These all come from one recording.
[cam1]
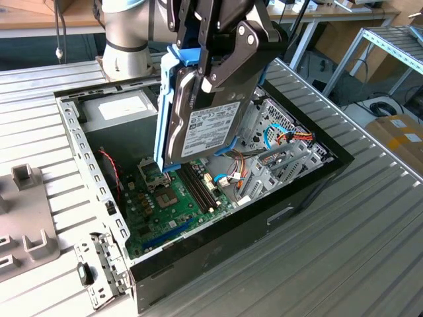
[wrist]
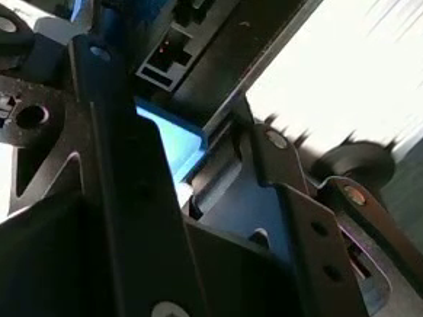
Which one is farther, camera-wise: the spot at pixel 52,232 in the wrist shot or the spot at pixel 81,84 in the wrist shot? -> the spot at pixel 81,84 in the wrist shot
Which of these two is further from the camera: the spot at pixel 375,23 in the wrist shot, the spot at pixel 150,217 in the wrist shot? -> the spot at pixel 375,23 in the wrist shot
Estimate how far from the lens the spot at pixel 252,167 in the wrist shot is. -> 124 millimeters
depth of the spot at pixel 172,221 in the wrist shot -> 84 millimeters
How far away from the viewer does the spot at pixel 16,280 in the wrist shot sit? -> 69 millimeters
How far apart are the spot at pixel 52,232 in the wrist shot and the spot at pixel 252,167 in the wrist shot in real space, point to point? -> 55 millimeters
